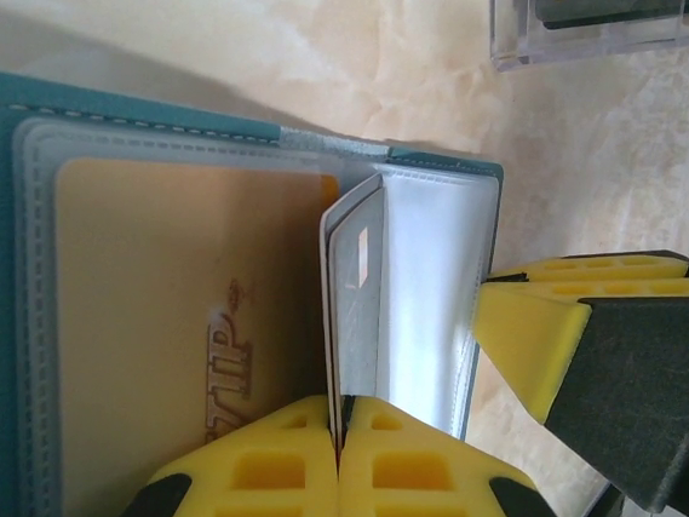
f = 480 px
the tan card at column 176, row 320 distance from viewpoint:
83 mm.
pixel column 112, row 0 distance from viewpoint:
72 mm.
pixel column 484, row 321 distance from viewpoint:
148 mm.
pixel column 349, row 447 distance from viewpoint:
71 mm.
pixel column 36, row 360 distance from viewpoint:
67 mm.
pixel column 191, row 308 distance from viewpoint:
85 mm.
